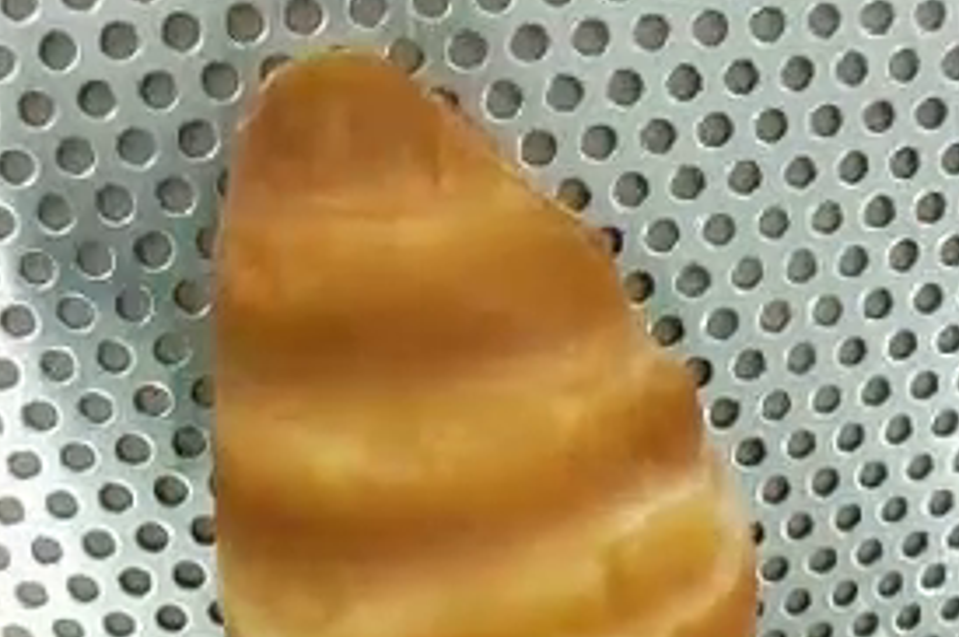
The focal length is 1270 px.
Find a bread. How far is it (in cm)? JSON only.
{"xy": [488, 561], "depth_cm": 13.8}
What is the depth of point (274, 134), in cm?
13.9
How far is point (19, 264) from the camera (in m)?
0.161
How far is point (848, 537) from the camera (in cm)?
19.3
